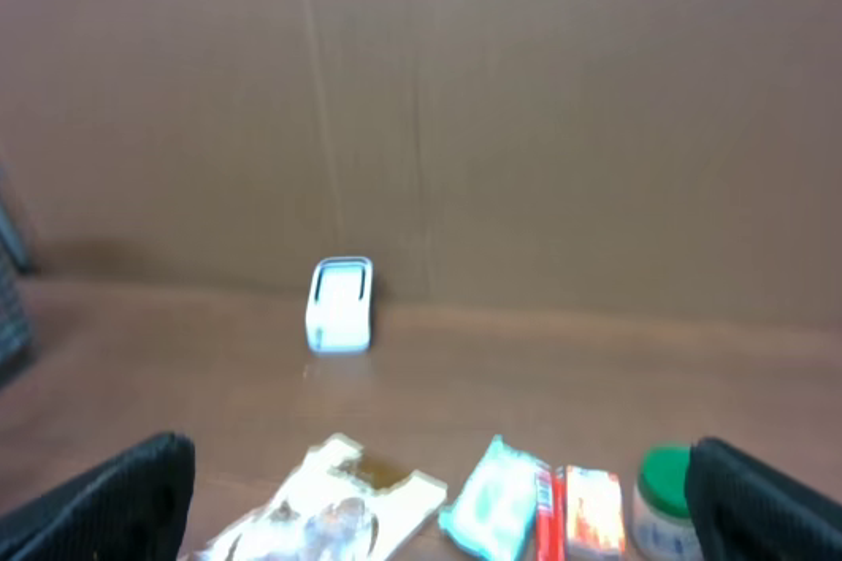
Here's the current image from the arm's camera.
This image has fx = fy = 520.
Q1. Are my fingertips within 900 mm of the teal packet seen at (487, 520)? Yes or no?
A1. Yes.

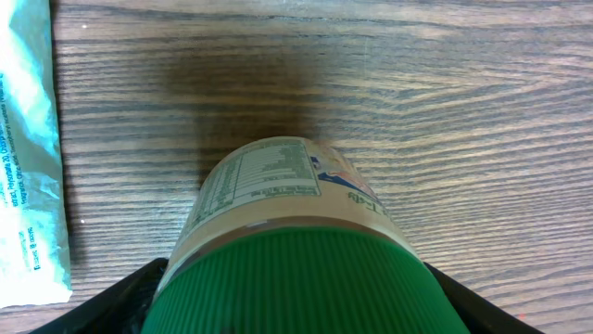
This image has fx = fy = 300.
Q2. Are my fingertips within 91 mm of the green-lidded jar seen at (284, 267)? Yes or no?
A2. Yes.

